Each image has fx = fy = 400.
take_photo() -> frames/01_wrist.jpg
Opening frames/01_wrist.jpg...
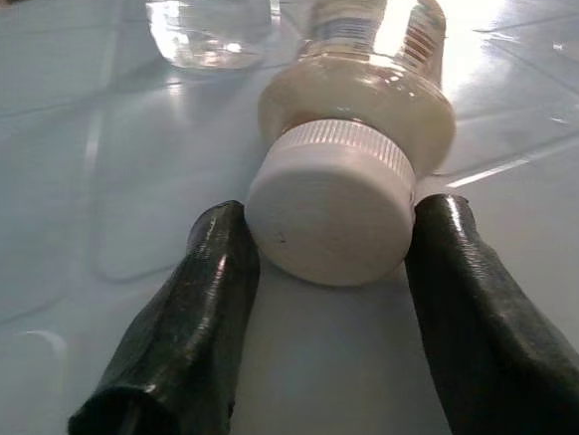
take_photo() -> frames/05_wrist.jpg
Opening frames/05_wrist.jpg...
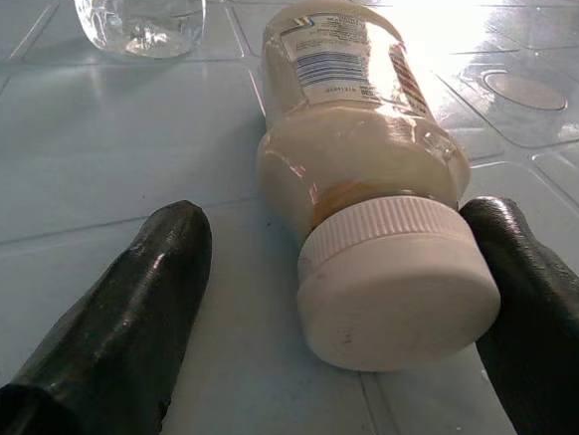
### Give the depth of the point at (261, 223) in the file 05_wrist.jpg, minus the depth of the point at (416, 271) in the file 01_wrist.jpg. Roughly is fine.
28 mm.

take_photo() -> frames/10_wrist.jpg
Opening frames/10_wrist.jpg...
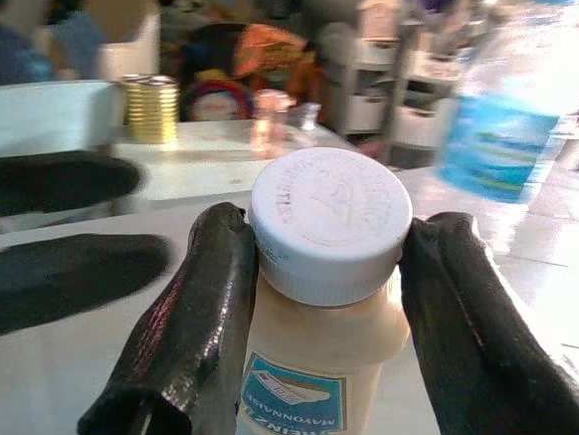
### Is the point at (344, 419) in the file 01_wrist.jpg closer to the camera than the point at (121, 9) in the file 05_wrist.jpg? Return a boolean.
True

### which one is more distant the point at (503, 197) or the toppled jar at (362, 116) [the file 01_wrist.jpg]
The point at (503, 197).

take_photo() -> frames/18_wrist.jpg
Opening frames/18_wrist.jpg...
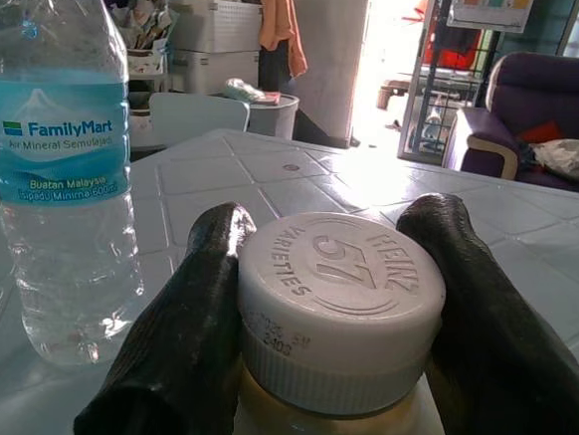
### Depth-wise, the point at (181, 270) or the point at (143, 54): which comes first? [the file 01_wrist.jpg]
The point at (181, 270).

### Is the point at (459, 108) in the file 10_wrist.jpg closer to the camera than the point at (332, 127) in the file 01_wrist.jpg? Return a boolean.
False

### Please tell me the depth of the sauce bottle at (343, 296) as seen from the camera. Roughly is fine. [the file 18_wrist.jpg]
63 mm.

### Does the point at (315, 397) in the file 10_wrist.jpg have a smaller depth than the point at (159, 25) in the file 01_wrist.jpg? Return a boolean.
True

